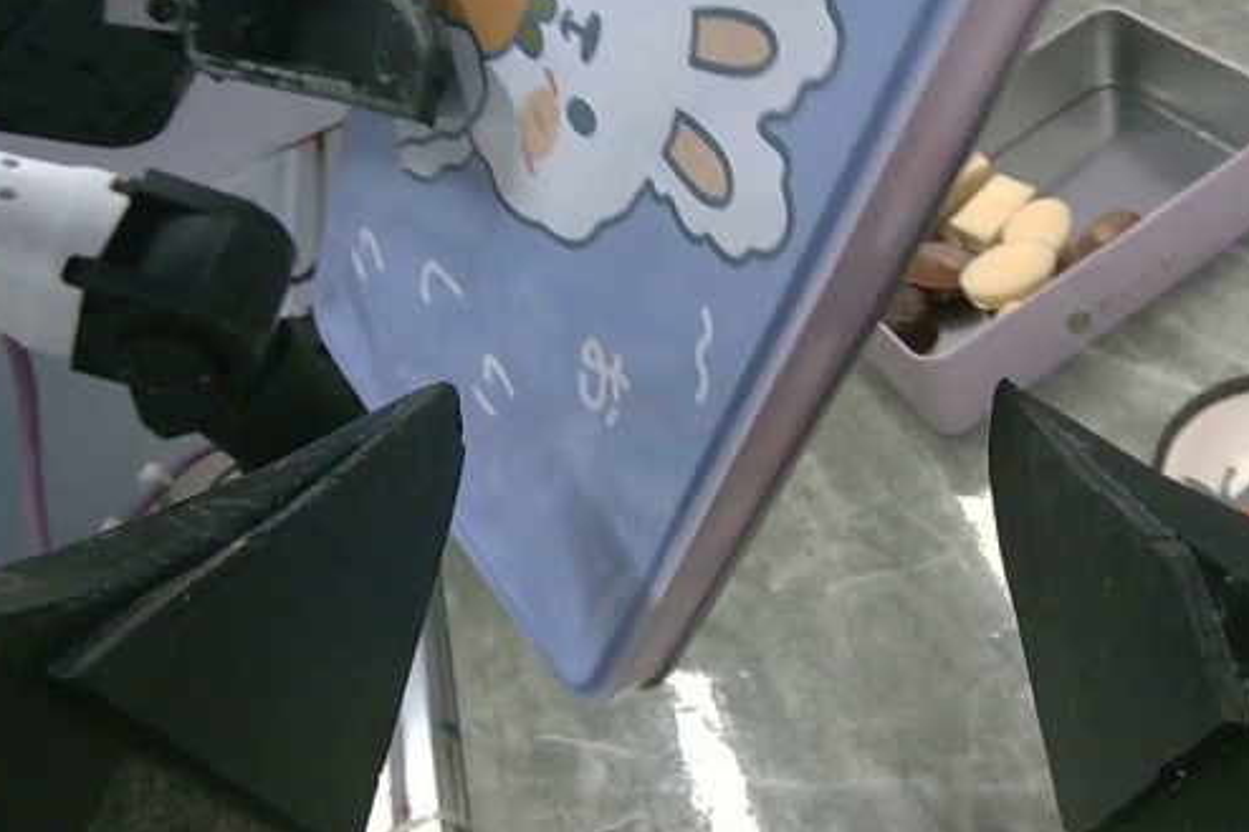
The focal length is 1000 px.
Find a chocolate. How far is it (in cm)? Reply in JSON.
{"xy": [1002, 256], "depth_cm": 40.3}
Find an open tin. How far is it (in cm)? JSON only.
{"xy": [1166, 274], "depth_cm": 40.0}
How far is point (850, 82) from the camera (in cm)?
11.4
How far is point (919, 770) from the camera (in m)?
0.320
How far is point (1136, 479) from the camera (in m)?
0.104
